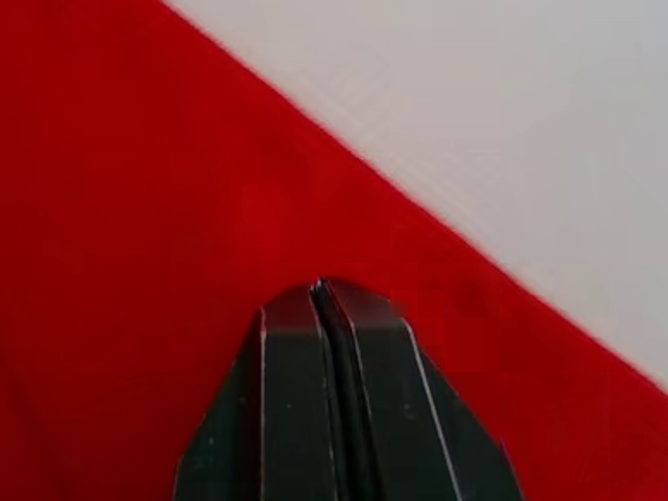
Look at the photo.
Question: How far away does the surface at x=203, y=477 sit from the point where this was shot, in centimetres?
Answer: The range from the camera to the surface at x=203, y=477 is 6.0 cm.

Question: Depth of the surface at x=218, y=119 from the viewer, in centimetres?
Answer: The surface at x=218, y=119 is at a depth of 11.1 cm.

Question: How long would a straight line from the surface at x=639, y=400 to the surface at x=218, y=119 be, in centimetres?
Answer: The direct distance between the surface at x=639, y=400 and the surface at x=218, y=119 works out to 7.7 cm.

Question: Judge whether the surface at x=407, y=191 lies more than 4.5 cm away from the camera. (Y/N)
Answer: Y.

